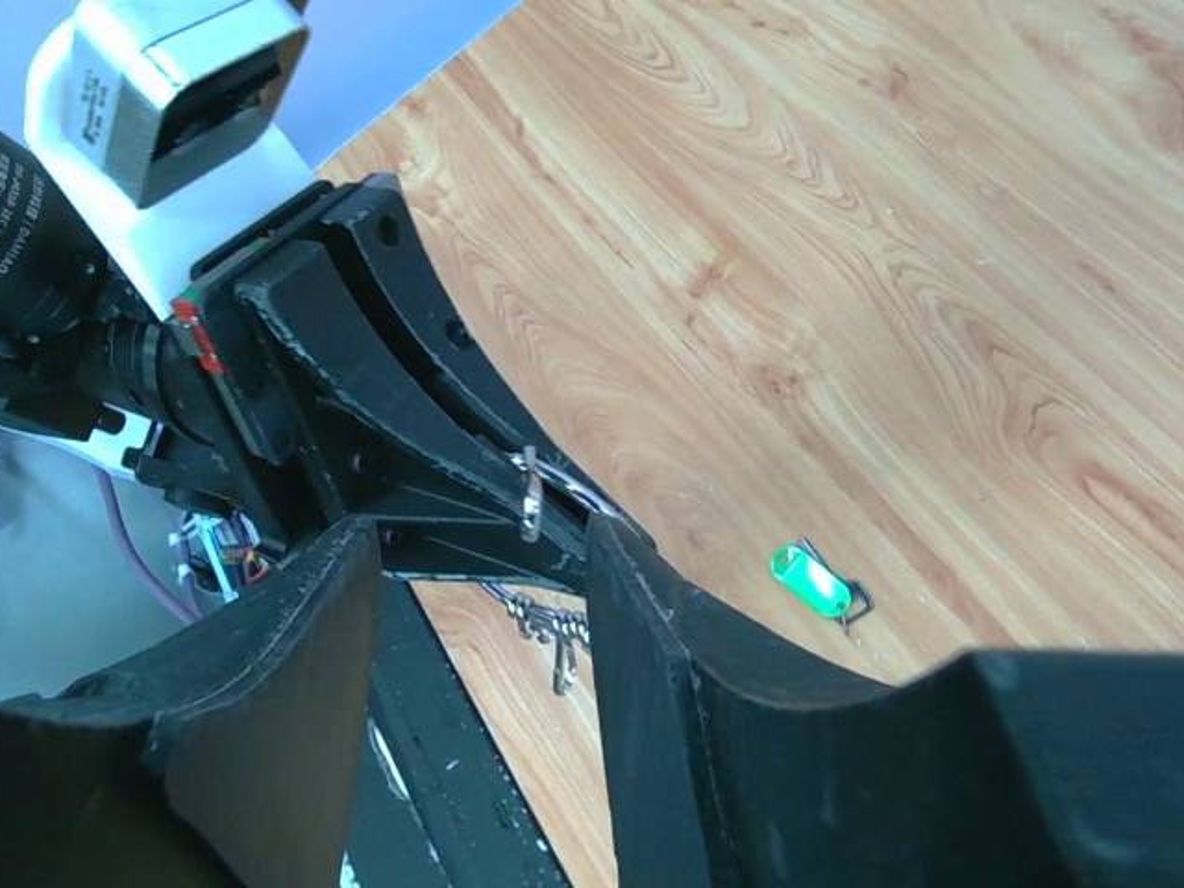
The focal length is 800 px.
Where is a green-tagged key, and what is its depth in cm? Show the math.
Pixel: (803, 572)
Edges: (776, 551), (848, 611)
Span in the image = √((848 − 776)² + (611 − 551)²) = 94 px
Actual span ≈ 5.0 cm
Distance from the camera = focal length × actual span ÷ span in the image = 800 × 5.0 ÷ 94 = 42.6 cm
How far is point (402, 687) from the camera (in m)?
0.520
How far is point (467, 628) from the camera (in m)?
0.520
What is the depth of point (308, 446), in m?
0.205
